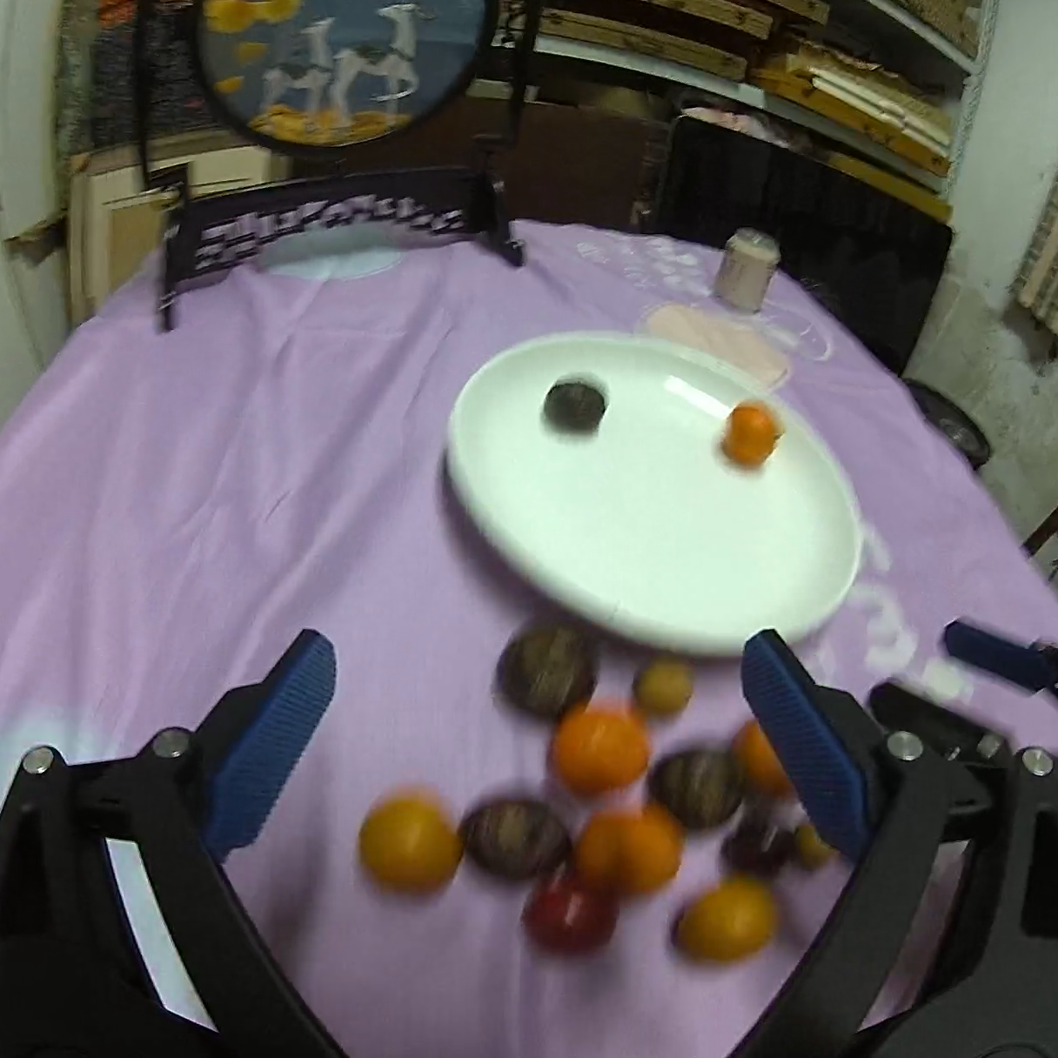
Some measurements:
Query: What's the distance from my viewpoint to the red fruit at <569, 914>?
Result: 5.3 inches.
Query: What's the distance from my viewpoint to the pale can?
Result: 21.7 inches.
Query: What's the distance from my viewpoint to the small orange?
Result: 13.3 inches.
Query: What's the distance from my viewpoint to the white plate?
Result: 10.6 inches.
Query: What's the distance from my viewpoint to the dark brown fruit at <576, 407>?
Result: 13.0 inches.
